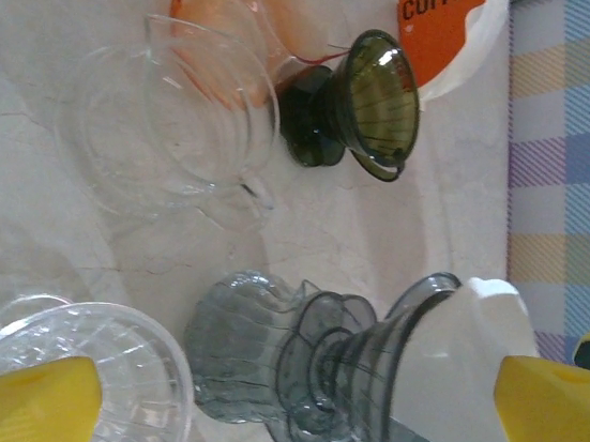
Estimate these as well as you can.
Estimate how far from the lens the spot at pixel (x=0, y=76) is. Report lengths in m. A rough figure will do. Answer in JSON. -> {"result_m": 0.22}
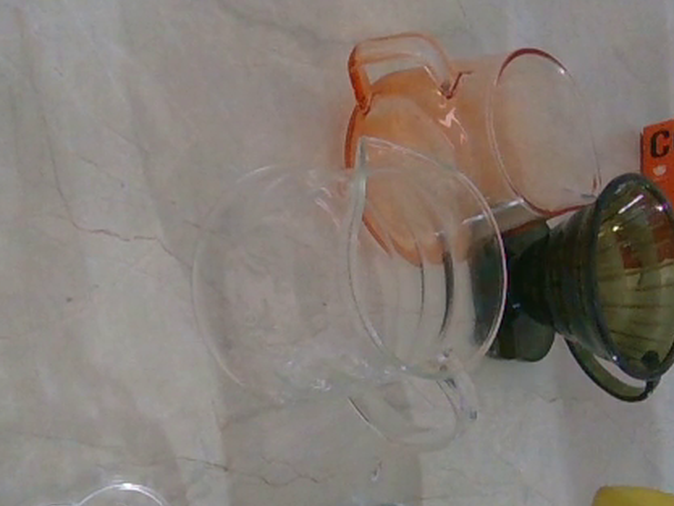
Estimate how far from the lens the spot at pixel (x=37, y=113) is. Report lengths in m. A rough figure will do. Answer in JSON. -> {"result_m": 0.23}
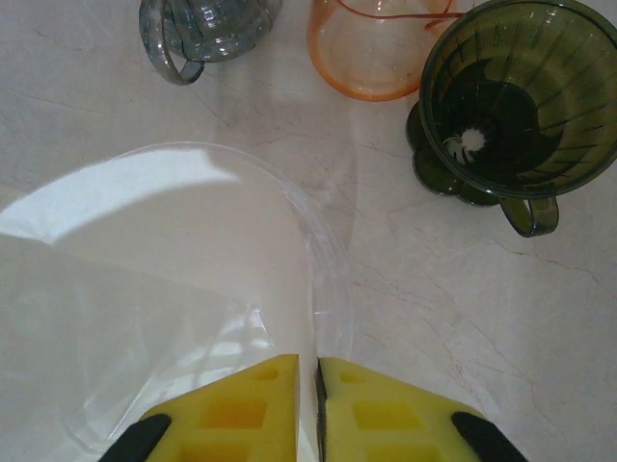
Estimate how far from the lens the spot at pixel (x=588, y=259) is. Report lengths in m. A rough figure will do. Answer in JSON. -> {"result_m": 0.26}
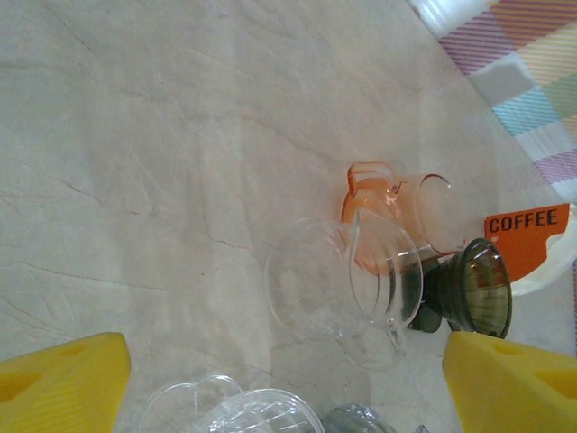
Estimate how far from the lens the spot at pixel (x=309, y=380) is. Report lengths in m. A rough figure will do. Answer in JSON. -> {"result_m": 0.31}
